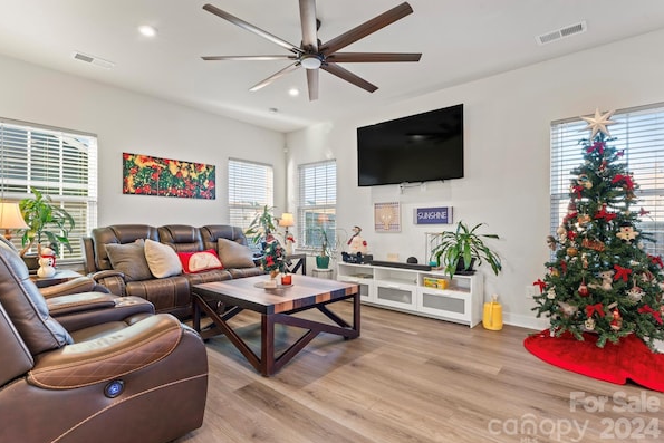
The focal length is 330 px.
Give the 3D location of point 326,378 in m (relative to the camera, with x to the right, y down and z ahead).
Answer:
(-0.04, 1.12, 2.35)

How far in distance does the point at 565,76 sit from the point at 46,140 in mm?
5467

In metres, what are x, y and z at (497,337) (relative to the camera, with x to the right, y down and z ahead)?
(1.59, 1.12, 3.21)

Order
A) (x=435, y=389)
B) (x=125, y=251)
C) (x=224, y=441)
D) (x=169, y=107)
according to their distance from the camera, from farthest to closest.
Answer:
(x=169, y=107)
(x=125, y=251)
(x=435, y=389)
(x=224, y=441)

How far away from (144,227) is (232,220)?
1494 millimetres

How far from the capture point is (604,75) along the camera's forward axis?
3.09 m

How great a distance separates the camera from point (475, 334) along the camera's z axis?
331cm

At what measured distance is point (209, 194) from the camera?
16.3 feet

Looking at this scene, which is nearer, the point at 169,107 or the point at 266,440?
the point at 266,440

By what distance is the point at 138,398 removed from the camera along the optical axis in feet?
4.74

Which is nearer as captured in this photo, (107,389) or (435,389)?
(107,389)

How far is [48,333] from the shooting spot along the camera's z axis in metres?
1.31

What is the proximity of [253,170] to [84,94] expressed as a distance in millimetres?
2487

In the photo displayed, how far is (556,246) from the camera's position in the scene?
303cm

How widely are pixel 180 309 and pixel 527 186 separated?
12.9 feet

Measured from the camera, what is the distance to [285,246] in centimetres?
546

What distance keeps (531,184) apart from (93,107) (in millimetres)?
5010

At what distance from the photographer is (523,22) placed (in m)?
2.69

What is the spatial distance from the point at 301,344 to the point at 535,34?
329 centimetres

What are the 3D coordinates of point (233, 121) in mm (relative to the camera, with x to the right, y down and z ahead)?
(-1585, -1617, 5266)

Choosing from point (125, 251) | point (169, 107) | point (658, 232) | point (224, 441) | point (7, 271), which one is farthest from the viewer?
point (169, 107)

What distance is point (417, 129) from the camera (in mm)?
4186

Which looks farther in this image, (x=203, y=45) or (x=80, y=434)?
(x=203, y=45)
